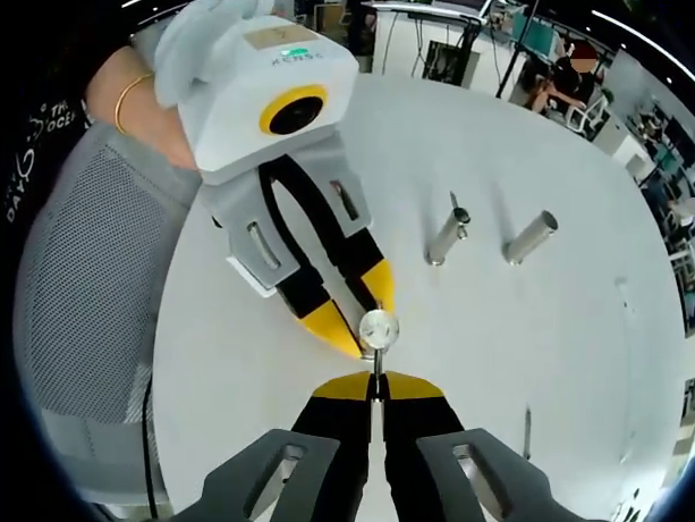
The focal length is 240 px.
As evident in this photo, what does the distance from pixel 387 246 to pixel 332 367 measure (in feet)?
0.35

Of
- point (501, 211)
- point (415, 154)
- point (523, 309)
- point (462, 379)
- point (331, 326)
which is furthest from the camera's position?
point (415, 154)

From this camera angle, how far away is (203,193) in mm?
104

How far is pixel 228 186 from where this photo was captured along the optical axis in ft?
0.34

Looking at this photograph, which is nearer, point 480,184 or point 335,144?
point 335,144

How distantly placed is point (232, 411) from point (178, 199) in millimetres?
249

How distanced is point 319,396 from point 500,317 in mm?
169

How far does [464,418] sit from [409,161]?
258 mm

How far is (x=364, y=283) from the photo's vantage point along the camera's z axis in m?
0.14

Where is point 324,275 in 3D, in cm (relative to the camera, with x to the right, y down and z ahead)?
(-1.8, 1.1, 19.0)

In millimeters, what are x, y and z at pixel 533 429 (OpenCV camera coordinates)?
(161, 150, 122)

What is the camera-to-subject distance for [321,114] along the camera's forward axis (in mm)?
86

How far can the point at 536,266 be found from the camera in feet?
0.62

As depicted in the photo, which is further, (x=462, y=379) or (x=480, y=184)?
(x=480, y=184)

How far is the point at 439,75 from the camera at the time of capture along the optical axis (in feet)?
5.49

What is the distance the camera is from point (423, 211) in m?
0.22

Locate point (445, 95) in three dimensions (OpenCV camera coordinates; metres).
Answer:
(0.172, -0.306, 0.337)

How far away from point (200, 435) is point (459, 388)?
8.50 inches

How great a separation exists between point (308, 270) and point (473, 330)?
0.453ft

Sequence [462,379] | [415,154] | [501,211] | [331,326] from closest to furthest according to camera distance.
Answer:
1. [331,326]
2. [462,379]
3. [501,211]
4. [415,154]

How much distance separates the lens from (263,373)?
0.16m

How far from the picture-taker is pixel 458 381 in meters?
0.15

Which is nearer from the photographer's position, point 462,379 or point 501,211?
point 462,379
